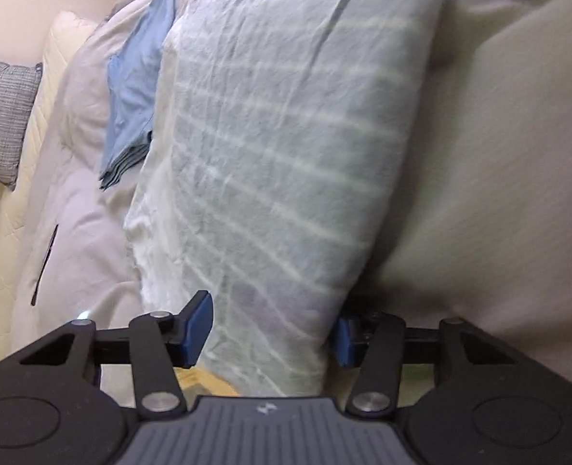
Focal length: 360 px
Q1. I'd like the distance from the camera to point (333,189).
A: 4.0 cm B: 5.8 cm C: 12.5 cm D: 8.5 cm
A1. C

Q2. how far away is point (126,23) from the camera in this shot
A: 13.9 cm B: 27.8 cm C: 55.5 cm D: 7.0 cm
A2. C

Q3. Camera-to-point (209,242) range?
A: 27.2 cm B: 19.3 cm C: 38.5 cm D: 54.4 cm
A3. B

